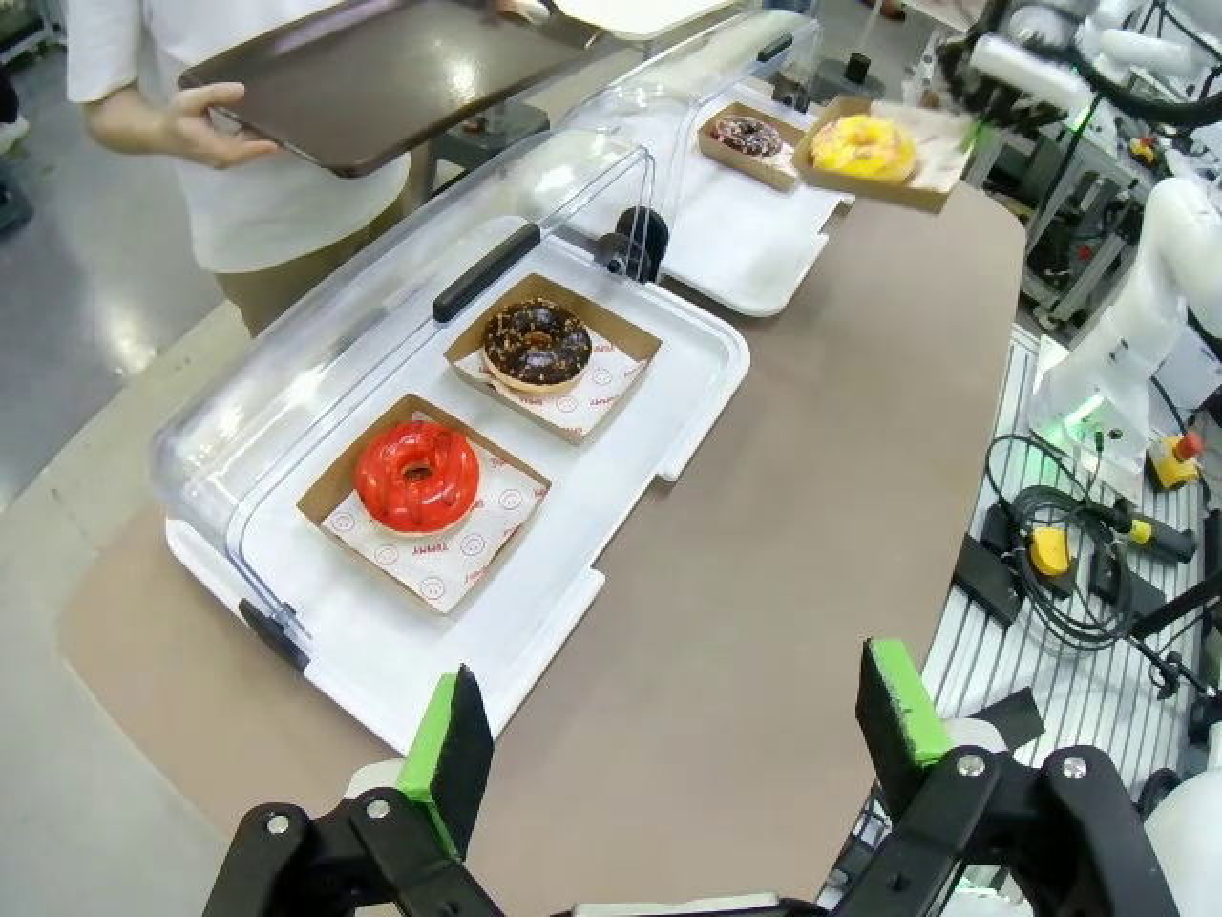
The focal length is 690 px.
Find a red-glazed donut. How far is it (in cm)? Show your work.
Pixel: (417, 472)
Opposite edges: (365, 505), (473, 451)
Apparent span = sqrt((473 - 365)^2 + (505 - 451)^2) = 121 px
True span: about 8.9 cm
Distance from the camera = focal length * true span / apparent span = 690 * 8.9 / 121 = 50.8 cm
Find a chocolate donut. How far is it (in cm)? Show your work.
Pixel: (537, 344)
Opposite edges: (484, 345), (590, 345)
Apparent span = 590 - 484 = 106 px
True span: about 9.1 cm
Distance from the camera = focal length * true span / apparent span = 690 * 9.1 / 106 = 59.2 cm
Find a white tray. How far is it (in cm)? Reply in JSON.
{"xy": [379, 650], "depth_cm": 45.0}
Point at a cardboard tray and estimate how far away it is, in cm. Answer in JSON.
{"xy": [617, 329], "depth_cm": 61.0}
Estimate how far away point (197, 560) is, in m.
0.444
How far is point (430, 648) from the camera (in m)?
0.457
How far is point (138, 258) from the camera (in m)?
1.792
